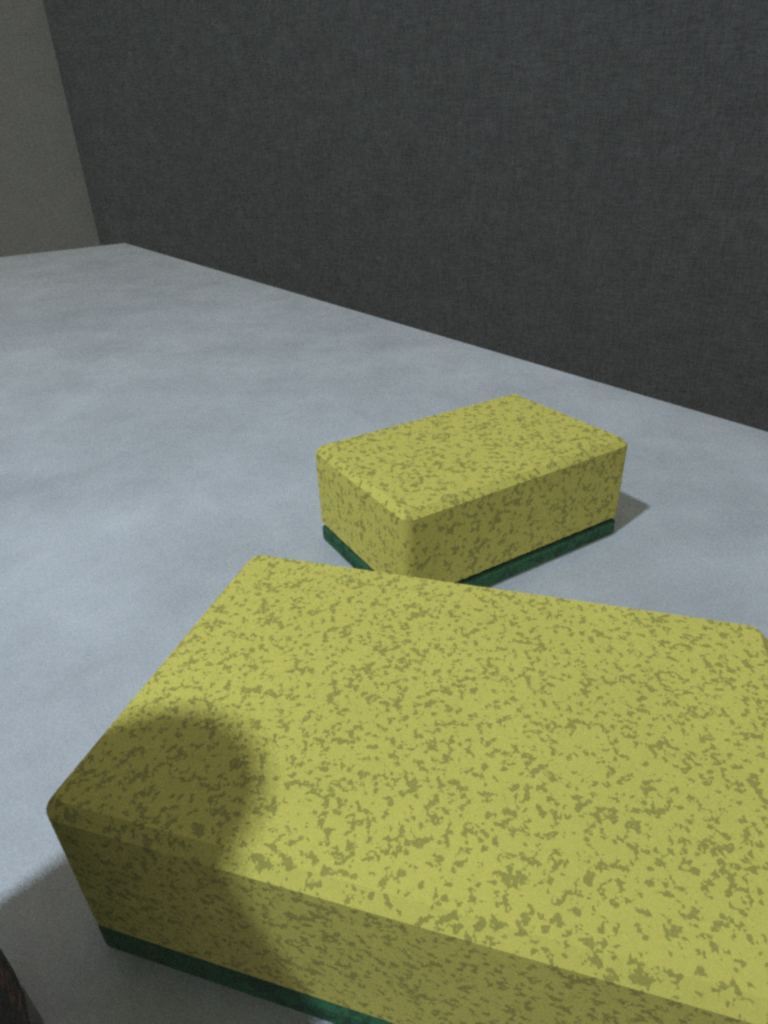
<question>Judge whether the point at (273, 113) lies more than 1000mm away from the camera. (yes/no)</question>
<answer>Yes</answer>
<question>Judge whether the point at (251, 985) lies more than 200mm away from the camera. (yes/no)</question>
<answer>No</answer>
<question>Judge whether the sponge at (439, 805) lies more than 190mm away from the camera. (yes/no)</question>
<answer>No</answer>
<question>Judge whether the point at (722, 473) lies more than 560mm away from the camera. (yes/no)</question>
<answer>No</answer>
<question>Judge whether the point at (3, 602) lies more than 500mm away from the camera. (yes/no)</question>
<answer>No</answer>
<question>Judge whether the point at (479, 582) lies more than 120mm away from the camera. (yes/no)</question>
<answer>Yes</answer>
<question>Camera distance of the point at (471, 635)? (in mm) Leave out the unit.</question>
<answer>131</answer>
